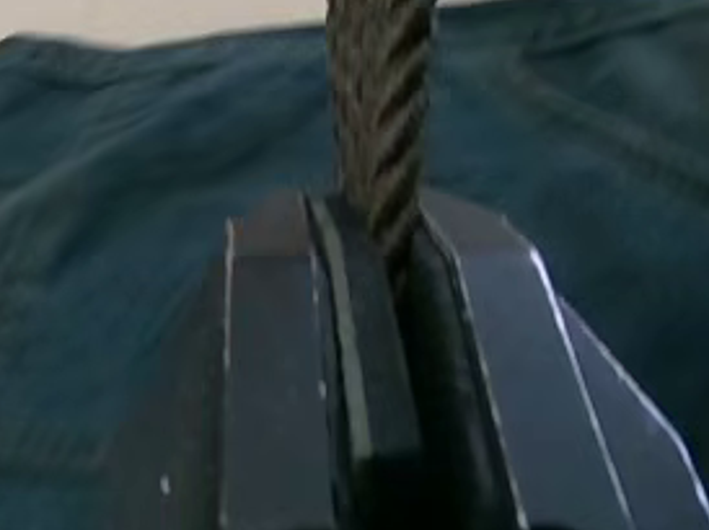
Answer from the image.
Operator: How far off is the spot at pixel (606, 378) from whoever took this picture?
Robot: 0.068 metres.
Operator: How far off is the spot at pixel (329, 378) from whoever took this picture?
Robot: 0.066 metres.
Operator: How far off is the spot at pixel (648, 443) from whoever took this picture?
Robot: 0.065 metres.
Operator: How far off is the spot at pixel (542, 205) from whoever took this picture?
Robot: 0.251 metres.
